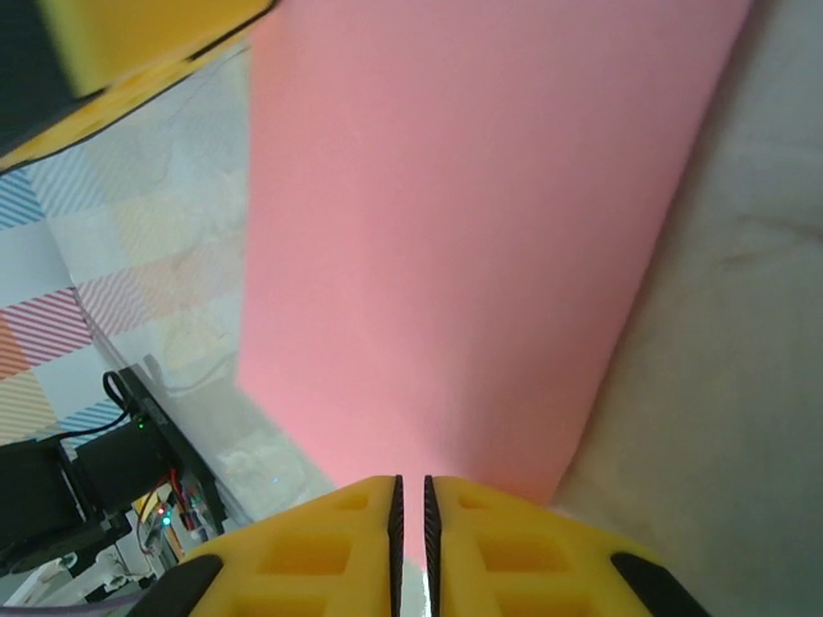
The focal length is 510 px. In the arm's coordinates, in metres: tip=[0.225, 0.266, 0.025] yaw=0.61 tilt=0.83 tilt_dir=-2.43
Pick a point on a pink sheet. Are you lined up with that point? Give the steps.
Pink sheet: pixel (467, 161)
Spot straight below the gripper: (475, 452)
Error right in the picture: about -0.005 m
Error up in the picture: about 0.057 m
Picture right, in the arm's axes = (cos(yaw), sin(yaw)) = (cos(0.61), sin(0.61)) = (0.820, 0.573)
Picture up, in the arm's axes = (-sin(yaw), cos(yaw)) = (-0.573, 0.820)
Move = error right * picture right + error up * picture up = -0.005 * (0.820, 0.573) + 0.057 * (-0.573, 0.820) = (-0.037, 0.044) m
New position = tip + move = (0.225, 0.266) + (-0.037, 0.044) = (0.188, 0.310) m
Length of the move = sqrt((-0.037)^2 + 0.044^2) = 0.057 m
Lined up (within 0.02 m)? 0.057 >= 0.02, so no
